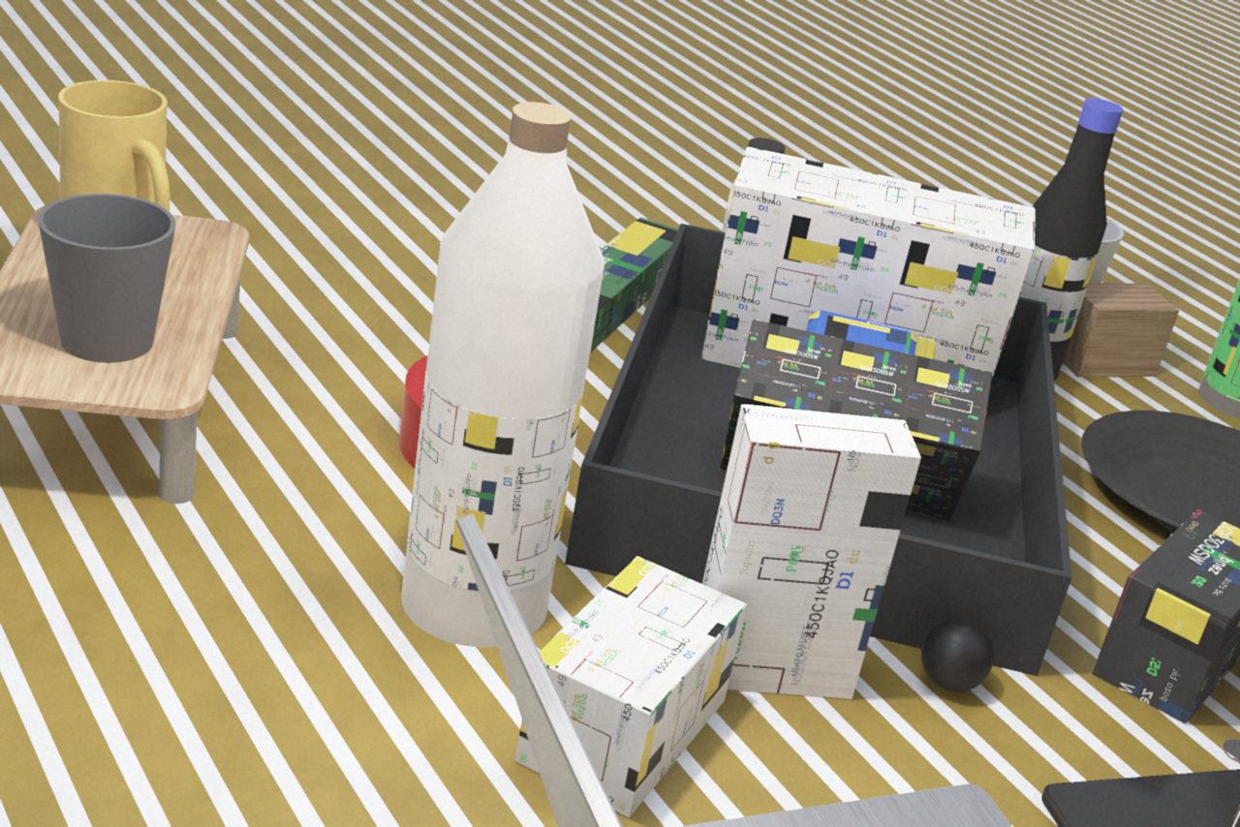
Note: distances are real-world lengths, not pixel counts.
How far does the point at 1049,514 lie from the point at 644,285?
42.8 cm

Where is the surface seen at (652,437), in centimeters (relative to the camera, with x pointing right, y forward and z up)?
(2.3, 120.6, -1.7)

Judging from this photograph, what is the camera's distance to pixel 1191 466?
1.29 meters

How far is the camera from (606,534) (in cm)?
104.2

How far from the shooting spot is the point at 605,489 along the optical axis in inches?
40.43

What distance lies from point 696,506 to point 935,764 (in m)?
0.21

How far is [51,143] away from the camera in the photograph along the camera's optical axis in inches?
58.91

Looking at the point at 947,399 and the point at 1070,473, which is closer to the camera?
the point at 947,399

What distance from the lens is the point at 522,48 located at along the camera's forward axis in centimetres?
192.9

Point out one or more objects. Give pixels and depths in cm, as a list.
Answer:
- block [1120,331]: 139.3 cm

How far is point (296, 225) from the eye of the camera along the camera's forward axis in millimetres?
1429

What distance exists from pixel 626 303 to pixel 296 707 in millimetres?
542

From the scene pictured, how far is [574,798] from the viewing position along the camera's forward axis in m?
0.62

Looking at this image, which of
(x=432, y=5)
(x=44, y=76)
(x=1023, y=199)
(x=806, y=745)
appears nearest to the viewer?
(x=806, y=745)

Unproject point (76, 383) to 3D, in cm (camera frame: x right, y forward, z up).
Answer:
(-32.6, 100.5, 1.8)

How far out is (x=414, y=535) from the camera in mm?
964

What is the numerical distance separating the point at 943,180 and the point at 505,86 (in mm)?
478

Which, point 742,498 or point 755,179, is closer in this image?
point 742,498
